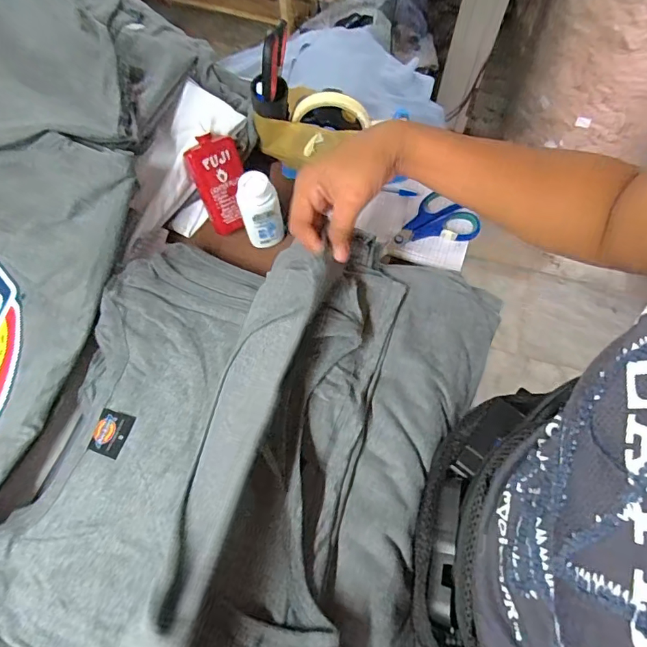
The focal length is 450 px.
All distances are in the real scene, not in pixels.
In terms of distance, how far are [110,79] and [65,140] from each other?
0.290ft

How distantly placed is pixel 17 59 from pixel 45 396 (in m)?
0.369

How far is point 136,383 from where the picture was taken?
16.89 inches

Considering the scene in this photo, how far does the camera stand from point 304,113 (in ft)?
1.675

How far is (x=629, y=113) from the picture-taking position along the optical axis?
106.3cm

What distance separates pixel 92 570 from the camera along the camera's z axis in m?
0.373

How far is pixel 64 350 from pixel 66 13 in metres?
0.381

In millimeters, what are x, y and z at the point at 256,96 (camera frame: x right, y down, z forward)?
(-72, -243, 478)

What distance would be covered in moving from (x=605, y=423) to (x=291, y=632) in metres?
0.267

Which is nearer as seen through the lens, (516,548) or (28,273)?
(516,548)

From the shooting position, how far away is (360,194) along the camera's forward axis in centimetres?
36.2

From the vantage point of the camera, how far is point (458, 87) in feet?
5.358

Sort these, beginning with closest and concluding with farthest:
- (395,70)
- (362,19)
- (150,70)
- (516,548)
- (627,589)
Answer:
(627,589) < (516,548) < (150,70) < (395,70) < (362,19)

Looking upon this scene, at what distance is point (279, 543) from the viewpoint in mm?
347

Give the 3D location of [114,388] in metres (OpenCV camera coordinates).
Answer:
(-0.199, 0.062, 0.424)

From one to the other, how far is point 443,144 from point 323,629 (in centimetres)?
39.0

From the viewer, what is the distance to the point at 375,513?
0.395 m

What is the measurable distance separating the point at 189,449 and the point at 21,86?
1.384 feet

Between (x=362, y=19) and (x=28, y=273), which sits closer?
(x=28, y=273)

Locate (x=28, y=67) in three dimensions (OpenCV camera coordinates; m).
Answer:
(-0.318, -0.276, 0.482)

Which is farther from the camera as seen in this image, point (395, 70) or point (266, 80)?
point (395, 70)

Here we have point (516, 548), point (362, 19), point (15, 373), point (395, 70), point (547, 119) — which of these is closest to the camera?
point (516, 548)

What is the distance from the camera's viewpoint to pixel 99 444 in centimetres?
41.5
